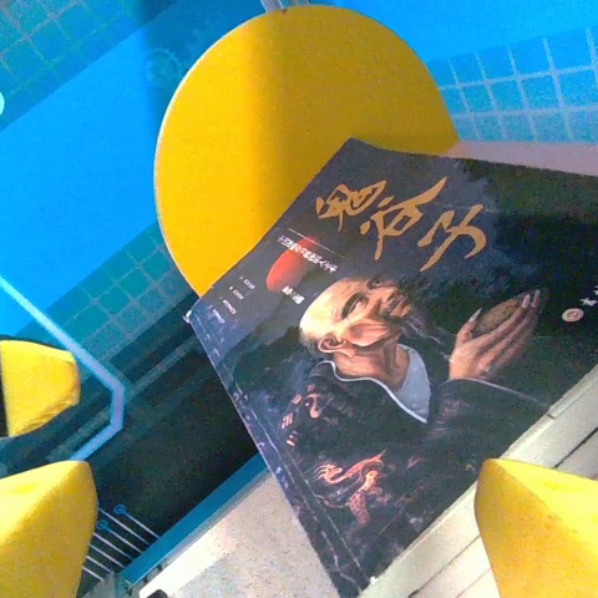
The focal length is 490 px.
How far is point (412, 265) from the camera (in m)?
0.193
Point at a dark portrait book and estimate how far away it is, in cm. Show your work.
Position in the image: (440, 314)
Opposite edges: (269, 466), (592, 177)
Apparent size = sqrt((592 - 269)^2 + (466 - 177)^2) = 433 px
Actual size ≈ 14.6 cm
Distance = focal length * actual size / apparent size = 490 * 14.6 / 433 = 16.5 cm
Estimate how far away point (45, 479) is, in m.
0.080
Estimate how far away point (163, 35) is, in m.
0.587
